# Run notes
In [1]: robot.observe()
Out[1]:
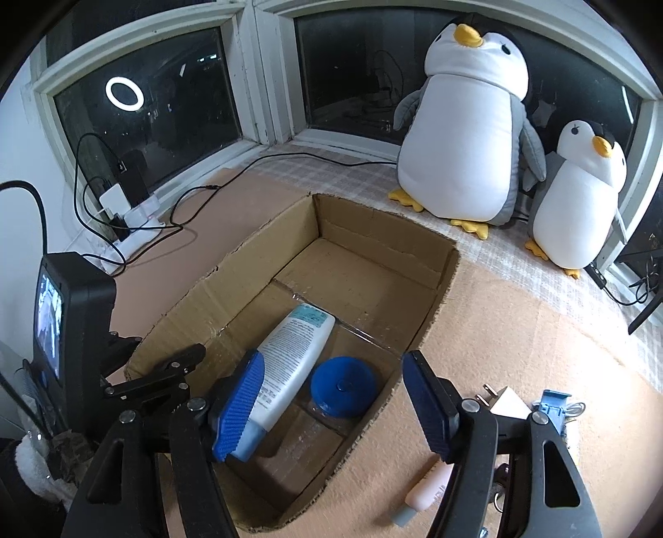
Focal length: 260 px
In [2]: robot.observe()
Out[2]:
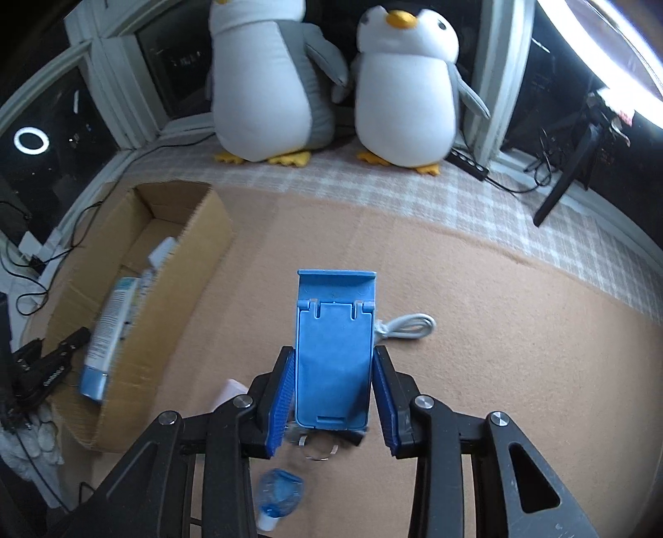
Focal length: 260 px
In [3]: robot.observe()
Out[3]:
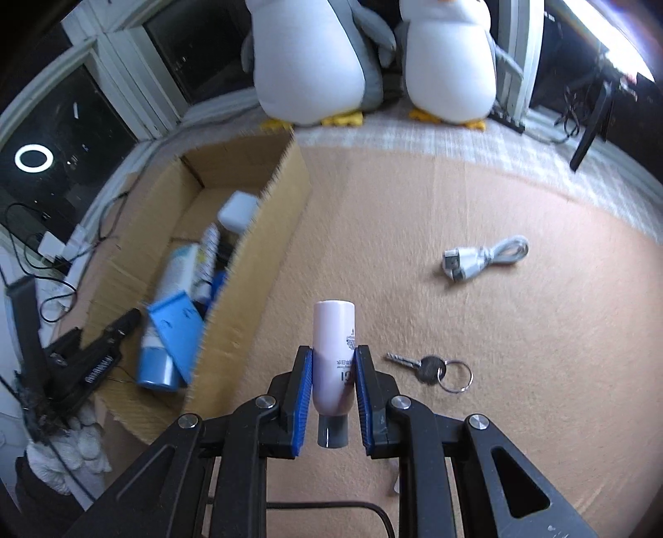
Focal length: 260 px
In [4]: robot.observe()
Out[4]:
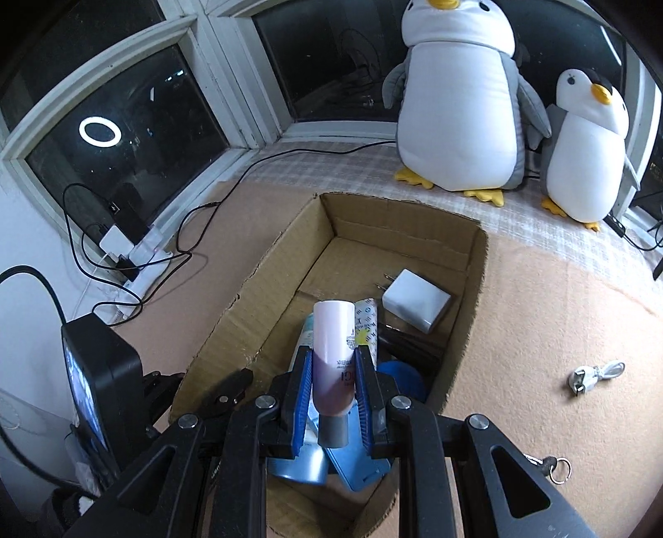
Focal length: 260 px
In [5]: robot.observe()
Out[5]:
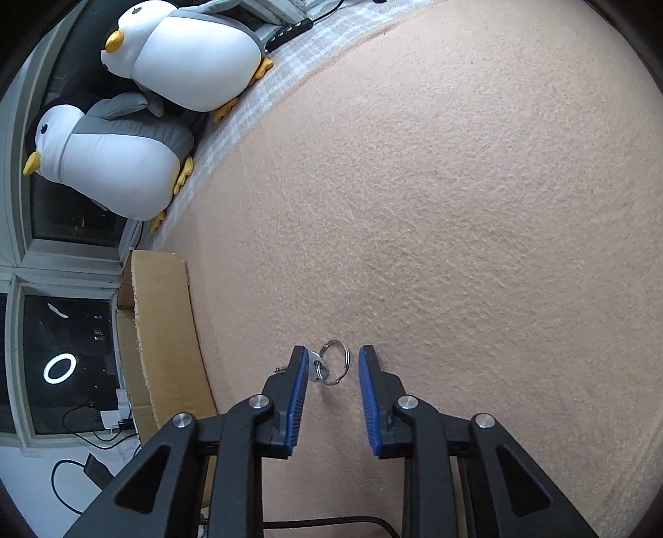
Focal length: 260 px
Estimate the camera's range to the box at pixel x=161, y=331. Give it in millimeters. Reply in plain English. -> The depth is 187 mm.
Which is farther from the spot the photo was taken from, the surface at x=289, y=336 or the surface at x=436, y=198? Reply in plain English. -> It's the surface at x=289, y=336.
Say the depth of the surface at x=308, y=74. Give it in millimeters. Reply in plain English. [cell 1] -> I'd say 404 mm.
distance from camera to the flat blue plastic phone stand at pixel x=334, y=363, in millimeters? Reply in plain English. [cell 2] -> The camera is 108 mm from the flat blue plastic phone stand at pixel x=334, y=363.
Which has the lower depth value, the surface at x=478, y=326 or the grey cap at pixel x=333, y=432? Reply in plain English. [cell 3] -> The grey cap at pixel x=333, y=432 sits closer.
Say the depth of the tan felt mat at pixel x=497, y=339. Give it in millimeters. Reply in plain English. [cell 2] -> It's about 180 mm away.
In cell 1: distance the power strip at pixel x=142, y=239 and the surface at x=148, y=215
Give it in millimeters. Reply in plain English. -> Roughly 45 mm in a straight line.
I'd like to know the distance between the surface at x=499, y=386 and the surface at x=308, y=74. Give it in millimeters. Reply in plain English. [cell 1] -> 624 mm
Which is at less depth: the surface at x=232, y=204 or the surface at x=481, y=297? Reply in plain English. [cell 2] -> The surface at x=481, y=297 is nearer.
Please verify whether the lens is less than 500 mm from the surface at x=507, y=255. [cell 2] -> yes
